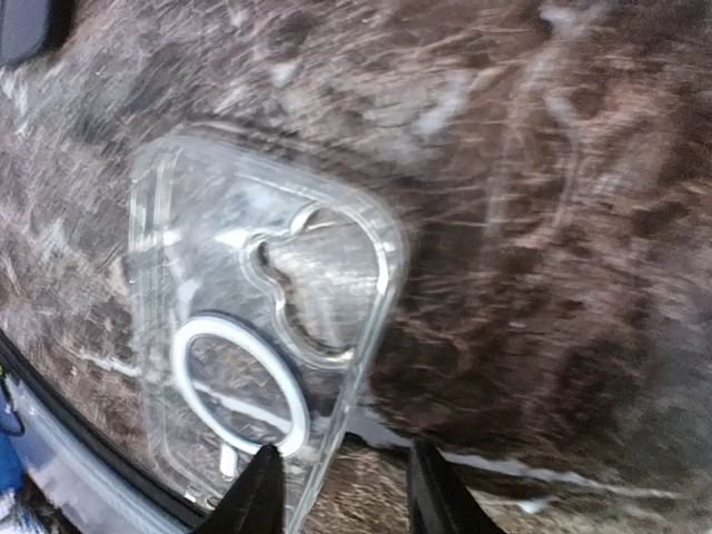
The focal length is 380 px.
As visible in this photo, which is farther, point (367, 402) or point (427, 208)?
point (367, 402)

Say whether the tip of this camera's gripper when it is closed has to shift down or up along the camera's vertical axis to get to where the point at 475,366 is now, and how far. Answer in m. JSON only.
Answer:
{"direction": "up", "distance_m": 0.029}

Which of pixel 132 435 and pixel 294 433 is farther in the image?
pixel 132 435

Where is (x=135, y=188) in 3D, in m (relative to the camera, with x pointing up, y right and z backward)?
(0.026, -0.068, -0.110)

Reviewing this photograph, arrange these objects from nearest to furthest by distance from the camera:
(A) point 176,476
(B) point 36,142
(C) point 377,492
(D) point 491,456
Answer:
(D) point 491,456 → (C) point 377,492 → (B) point 36,142 → (A) point 176,476

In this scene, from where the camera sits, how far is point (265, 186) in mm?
90

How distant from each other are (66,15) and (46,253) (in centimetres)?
11.5

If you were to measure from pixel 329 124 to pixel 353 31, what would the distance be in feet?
0.07

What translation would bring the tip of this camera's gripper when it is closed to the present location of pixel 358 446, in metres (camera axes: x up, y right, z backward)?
(-0.001, 0.004, -0.011)

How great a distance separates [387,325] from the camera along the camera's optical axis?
88 millimetres

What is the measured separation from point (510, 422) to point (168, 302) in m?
0.11

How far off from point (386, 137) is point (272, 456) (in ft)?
0.27

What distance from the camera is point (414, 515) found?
0.271ft

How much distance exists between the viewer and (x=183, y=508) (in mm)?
180

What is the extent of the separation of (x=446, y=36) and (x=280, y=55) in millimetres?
38

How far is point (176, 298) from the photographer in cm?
11.6

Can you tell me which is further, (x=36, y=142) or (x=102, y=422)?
(x=102, y=422)

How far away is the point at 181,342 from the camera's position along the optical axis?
0.12 meters

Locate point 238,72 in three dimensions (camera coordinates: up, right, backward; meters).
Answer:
(0.048, -0.026, -0.083)

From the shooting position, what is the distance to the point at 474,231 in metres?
0.07

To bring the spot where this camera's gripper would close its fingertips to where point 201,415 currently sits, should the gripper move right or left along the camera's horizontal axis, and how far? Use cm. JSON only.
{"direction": "left", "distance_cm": 5.5}

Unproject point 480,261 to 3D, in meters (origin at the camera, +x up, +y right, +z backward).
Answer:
(0.001, 0.028, -0.075)

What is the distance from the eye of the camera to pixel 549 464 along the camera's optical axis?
82 millimetres

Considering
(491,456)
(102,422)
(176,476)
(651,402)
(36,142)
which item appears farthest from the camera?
(102,422)

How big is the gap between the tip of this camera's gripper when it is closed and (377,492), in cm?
2.7

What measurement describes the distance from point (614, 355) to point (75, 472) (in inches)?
16.57

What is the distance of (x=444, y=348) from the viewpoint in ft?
0.28
